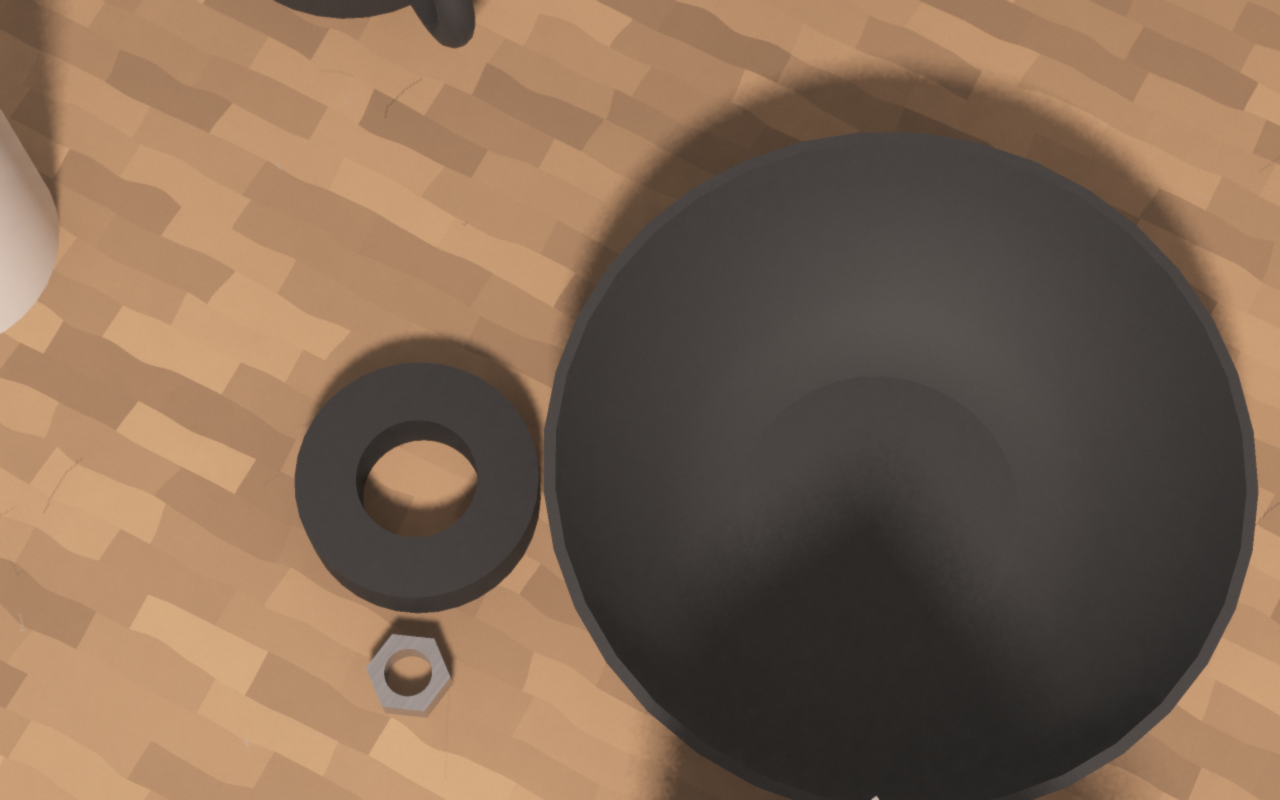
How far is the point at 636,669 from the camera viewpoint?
0.575m

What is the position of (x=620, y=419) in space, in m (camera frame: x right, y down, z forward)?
(-0.005, 0.005, 0.615)

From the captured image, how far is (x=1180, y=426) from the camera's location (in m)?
0.609

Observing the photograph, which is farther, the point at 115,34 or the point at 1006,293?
the point at 115,34

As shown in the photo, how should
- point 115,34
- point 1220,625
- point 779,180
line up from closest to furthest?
point 1220,625 → point 779,180 → point 115,34

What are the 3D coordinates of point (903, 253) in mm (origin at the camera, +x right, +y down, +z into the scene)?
(71, -40, 636)

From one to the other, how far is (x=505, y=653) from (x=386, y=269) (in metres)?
0.114

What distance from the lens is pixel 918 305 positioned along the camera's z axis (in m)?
0.642

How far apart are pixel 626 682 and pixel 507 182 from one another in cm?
16.5

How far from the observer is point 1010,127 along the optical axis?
0.671m

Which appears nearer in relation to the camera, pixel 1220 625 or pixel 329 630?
pixel 1220 625

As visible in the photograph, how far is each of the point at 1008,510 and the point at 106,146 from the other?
0.273m

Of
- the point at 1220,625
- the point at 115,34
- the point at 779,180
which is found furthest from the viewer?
the point at 115,34

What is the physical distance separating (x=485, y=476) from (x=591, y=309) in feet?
0.183

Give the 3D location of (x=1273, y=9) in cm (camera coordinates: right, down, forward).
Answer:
(18.4, -11.4, 68.3)

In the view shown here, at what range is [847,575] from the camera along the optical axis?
2.057 feet

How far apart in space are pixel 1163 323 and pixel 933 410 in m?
0.068

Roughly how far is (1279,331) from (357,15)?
277mm

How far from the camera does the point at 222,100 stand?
67.1 centimetres

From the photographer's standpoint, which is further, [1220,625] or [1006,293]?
[1006,293]

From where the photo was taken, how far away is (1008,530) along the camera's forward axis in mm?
631

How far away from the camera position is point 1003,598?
2.051 feet

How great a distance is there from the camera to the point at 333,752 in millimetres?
615
